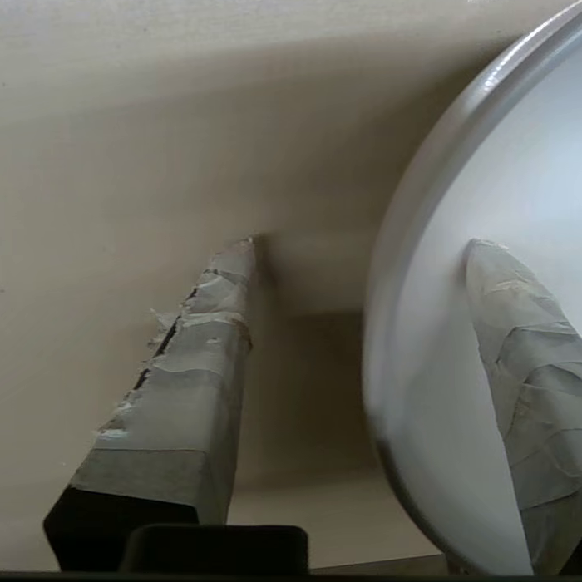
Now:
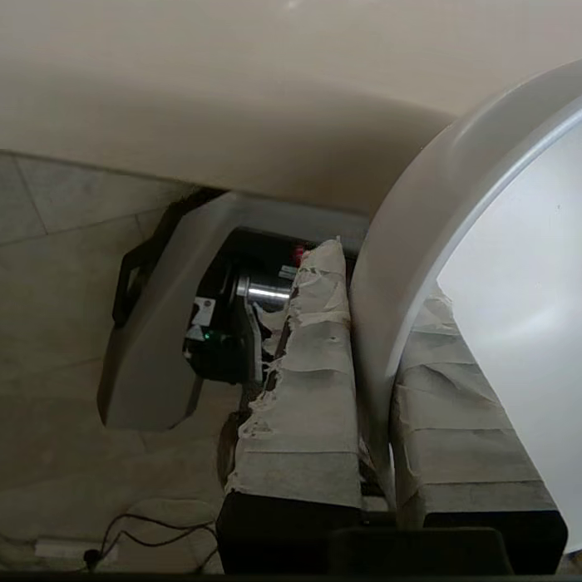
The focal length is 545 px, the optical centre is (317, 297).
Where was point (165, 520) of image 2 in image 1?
out of view
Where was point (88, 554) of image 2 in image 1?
out of view
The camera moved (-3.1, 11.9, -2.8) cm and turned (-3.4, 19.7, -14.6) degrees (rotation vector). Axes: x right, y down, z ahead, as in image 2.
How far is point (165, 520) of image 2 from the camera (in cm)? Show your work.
Same point in image 1: out of view, so can't triangulate
Estimated depth ≈ 163.3 cm
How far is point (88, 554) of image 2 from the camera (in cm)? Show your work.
Same point in image 1: out of view, so can't triangulate
Estimated depth ≈ 162.1 cm
